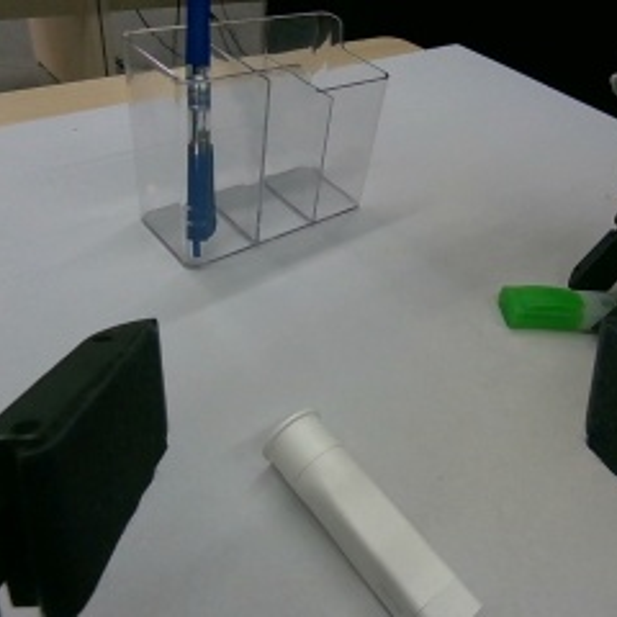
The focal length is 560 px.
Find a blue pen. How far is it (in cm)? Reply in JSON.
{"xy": [199, 147], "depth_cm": 24.9}
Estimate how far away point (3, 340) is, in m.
0.242
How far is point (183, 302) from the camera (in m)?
0.275
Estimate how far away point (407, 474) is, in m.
0.224
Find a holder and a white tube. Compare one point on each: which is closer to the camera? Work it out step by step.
Holder: pixel (294, 88), depth ~ 26.2 cm
White tube: pixel (415, 584), depth ~ 17.2 cm
Comparison: 17.2 < 26.2
Answer: white tube
